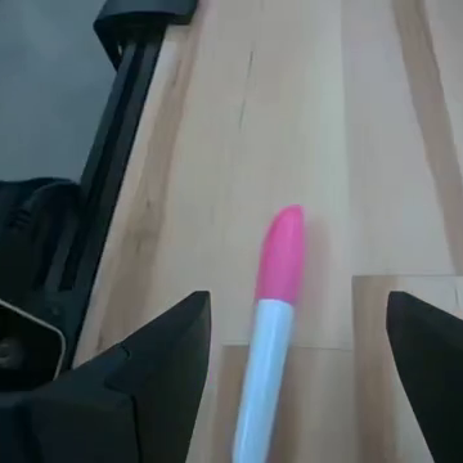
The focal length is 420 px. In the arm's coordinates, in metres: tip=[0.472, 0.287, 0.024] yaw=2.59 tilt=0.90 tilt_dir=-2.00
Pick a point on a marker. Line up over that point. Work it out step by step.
Marker: at (278, 278)
Where the gripper would land: (305, 337)
Gap right in the image ≈ -0.008 m
Gap up in the image ≈ 0.016 m
Image right, in the arm's axes = (cos(yaw), sin(yaw)) = (cos(2.59), sin(2.59)) = (-0.852, 0.524)
Image up, in the arm's axes = (-sin(yaw), cos(yaw)) = (-0.524, -0.852)
Move = gap right × image right + gap up × image up = -0.008 × (-0.852, 0.524) + 0.016 × (-0.524, -0.852) = (-0.002, -0.018) m
Goal = tip + move = (0.472, 0.287) + (-0.002, -0.018) = (0.470, 0.269) m
Length of the move = √((-0.002)² + (-0.018)²) = 0.018 m
Lined up already (within 0.02 m)? 0.018 < 0.02, so yes
